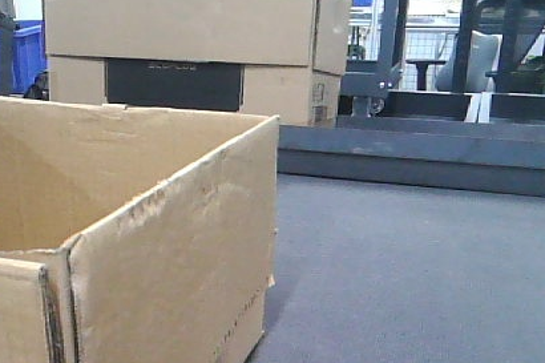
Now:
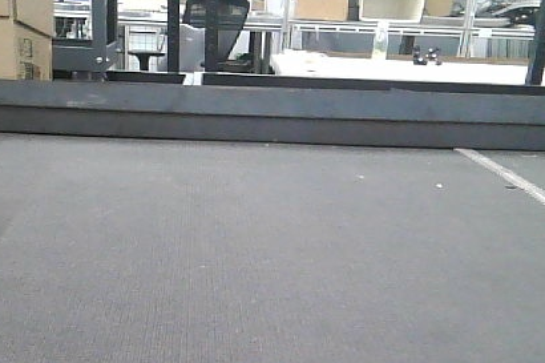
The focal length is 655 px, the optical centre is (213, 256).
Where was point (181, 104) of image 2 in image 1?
[474, 155]
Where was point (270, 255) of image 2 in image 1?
out of view
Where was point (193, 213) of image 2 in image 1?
[483, 292]
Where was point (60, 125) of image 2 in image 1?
[343, 170]
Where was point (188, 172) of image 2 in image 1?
[476, 235]
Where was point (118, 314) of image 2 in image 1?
out of view
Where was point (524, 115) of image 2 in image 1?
out of view
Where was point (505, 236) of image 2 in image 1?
out of view
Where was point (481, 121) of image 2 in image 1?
out of view
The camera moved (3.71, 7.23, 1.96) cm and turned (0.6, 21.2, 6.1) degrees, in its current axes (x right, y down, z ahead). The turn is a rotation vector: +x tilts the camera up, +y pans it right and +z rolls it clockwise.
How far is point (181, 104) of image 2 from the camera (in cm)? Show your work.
In image 1: (474, 155)
Lens distortion: small
Corrected for the turn = (474, 155) rotated by (-0.6, -21.2, -6.1) degrees = (208, 156)
Shift in y = 156 - 104 = 52 px
Pixels from centre = 156 - 256 = -100 px
Depth = (focal length × move down - pixels from centre × move ahead) / shift = (655 × 7.23 - (-100) × 1.96) / 52 = (4735.65 - (-196)) / 52 = 4931.65 / 52 = 94.8 cm
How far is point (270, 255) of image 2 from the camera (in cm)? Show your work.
In image 1: out of view, so can't triangulate
Depth by eye ≈ 58.4 cm
